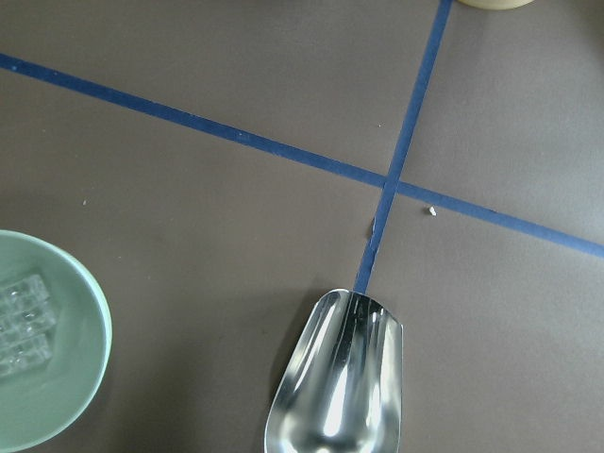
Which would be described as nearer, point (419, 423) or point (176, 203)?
point (176, 203)

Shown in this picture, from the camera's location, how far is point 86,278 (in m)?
0.282

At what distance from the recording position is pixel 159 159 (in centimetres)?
32.4

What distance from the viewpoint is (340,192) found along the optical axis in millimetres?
341

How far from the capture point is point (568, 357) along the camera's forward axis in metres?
0.367

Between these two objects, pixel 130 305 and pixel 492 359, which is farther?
pixel 492 359

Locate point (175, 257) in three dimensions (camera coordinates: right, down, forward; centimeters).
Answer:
(-9.6, 2.4, 32.6)

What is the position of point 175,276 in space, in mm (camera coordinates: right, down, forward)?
(-96, 38, 326)

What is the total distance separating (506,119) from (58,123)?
1.135 feet

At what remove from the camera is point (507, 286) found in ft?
1.179

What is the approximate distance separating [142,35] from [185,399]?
0.273m

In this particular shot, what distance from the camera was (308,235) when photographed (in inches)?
13.31

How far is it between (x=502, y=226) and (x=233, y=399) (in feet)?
0.837

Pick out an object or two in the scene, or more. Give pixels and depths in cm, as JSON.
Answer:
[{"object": "empty metal scoop", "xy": [341, 377], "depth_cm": 31.8}]

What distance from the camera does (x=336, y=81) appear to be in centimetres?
34.0

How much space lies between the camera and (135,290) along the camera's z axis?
323 millimetres

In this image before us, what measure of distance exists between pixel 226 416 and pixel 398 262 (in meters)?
0.178
